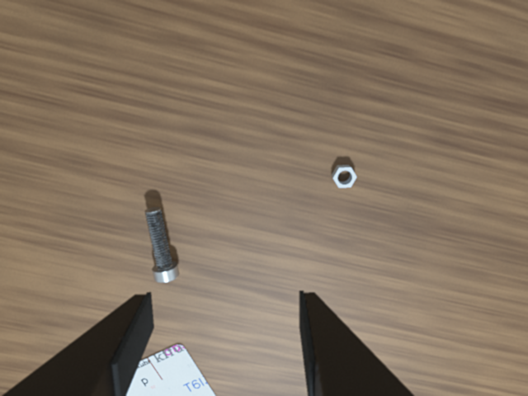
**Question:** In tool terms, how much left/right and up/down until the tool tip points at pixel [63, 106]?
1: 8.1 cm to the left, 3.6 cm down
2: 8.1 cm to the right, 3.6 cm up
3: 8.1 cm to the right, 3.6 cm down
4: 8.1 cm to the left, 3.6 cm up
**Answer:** 4: 8.1 cm to the left, 3.6 cm up

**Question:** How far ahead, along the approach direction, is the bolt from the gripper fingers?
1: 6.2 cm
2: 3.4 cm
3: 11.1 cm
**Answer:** 3: 11.1 cm

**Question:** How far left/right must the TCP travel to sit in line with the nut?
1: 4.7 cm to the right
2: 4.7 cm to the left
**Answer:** 1: 4.7 cm to the right

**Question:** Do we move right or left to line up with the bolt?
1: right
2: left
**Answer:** 2: left

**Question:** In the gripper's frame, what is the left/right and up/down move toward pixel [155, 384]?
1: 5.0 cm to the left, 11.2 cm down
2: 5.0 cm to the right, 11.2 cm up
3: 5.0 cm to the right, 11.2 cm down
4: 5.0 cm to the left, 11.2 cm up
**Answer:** 1: 5.0 cm to the left, 11.2 cm down

